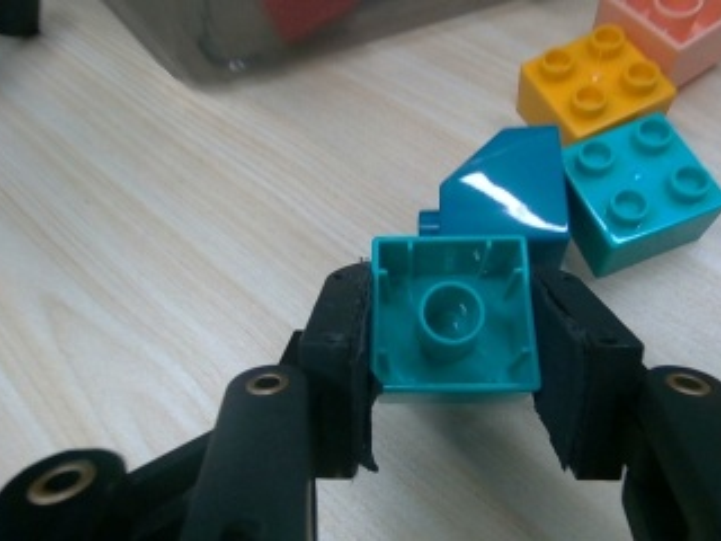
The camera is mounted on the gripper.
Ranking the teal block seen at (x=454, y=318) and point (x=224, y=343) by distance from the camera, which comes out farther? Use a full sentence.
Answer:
In this photo, of the teal block seen at (x=454, y=318) and point (x=224, y=343), the more distant one is point (x=224, y=343).
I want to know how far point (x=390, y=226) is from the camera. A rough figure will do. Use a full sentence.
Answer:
The camera sees point (x=390, y=226) at a depth of 15cm.
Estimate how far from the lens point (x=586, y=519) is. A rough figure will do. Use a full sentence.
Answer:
Point (x=586, y=519) lies at roughly 11cm from the camera.
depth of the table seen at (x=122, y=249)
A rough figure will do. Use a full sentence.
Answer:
The depth of the table seen at (x=122, y=249) is 17cm.
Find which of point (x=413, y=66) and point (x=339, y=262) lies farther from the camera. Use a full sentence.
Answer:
From the camera's viewpoint, the farther of point (x=413, y=66) and point (x=339, y=262) is point (x=413, y=66).
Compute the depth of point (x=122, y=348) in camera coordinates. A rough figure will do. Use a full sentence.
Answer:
The estimated depth of point (x=122, y=348) from the camera is 16cm.
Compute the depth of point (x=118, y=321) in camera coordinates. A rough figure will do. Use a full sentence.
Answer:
In this image, the depth of point (x=118, y=321) is roughly 16cm.
